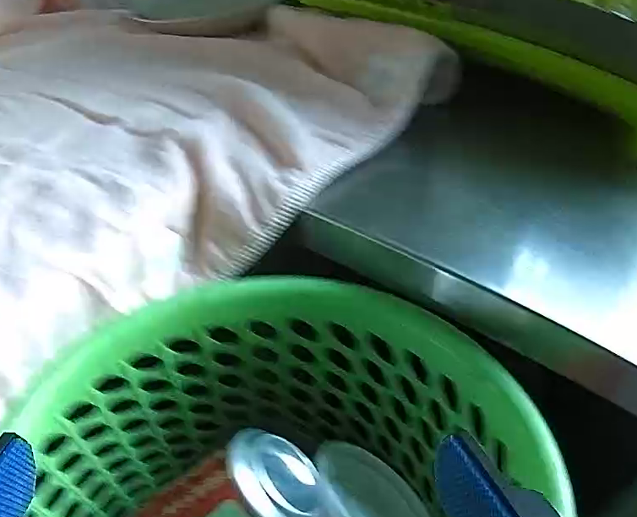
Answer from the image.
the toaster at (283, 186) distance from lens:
no toaster visible
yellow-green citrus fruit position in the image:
not in this picture
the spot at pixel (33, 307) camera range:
8.7 inches
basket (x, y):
(149, 421)
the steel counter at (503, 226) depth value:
11.3 inches
